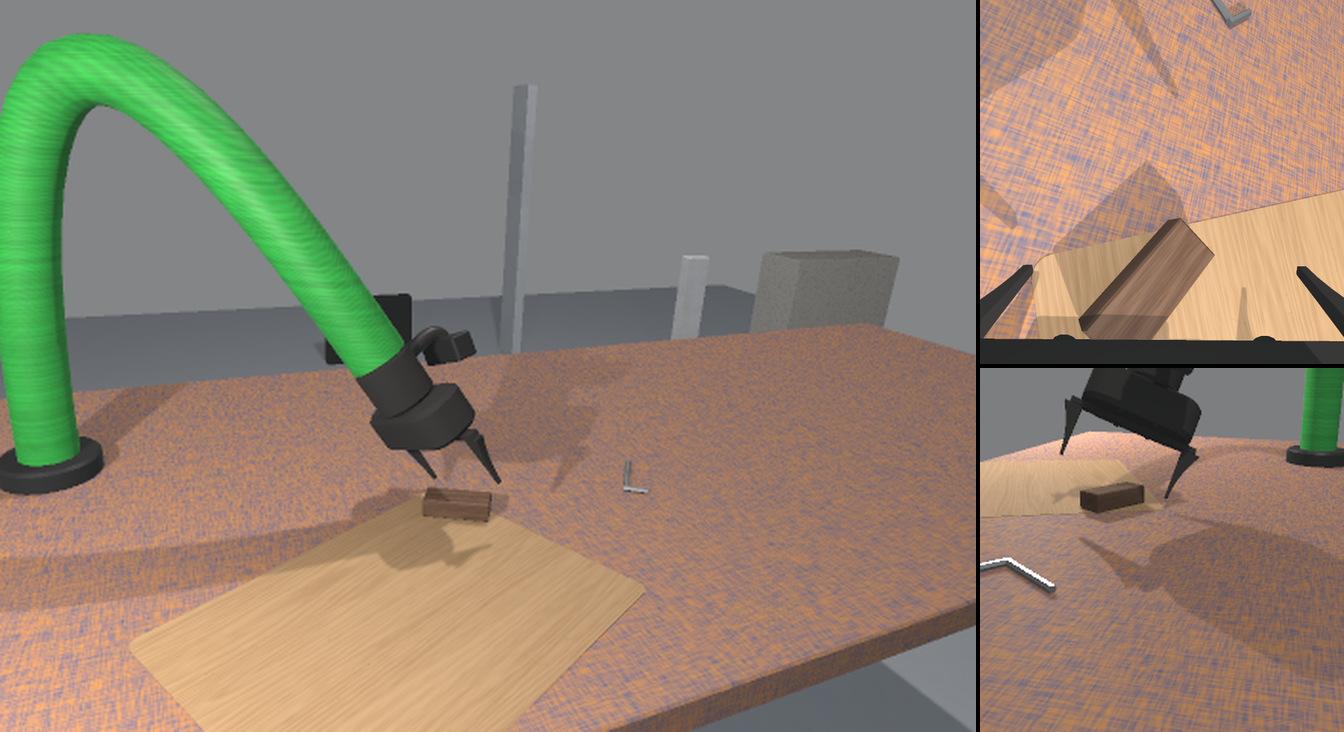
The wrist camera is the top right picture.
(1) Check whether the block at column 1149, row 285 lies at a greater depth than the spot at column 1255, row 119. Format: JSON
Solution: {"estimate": false}
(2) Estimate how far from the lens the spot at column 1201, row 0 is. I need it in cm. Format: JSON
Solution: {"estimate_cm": 18.2}
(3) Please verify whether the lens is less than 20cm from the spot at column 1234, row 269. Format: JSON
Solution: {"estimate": true}
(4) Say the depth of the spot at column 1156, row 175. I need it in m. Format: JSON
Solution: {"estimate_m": 0.144}
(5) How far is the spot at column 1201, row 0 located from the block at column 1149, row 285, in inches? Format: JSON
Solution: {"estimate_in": 7.2}
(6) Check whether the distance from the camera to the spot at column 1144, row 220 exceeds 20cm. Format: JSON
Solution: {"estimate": false}
